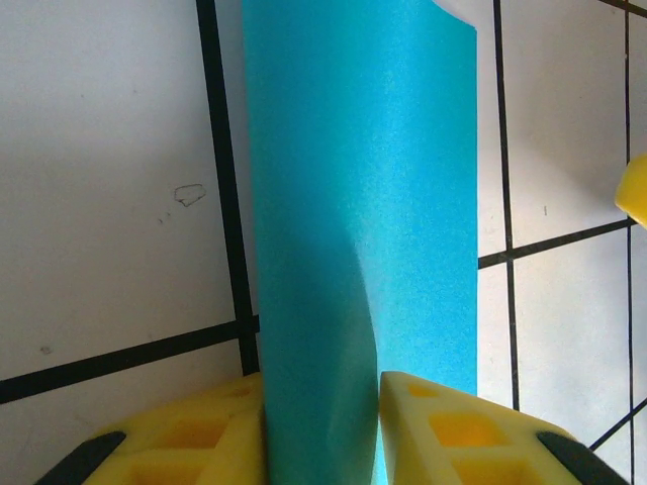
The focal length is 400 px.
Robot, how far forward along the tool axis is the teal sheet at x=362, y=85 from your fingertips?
around 2.9cm

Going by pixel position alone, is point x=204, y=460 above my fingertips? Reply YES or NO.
NO

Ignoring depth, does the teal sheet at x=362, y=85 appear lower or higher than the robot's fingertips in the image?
higher

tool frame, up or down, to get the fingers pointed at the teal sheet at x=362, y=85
up

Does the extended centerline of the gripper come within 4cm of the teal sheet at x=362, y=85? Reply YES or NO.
NO

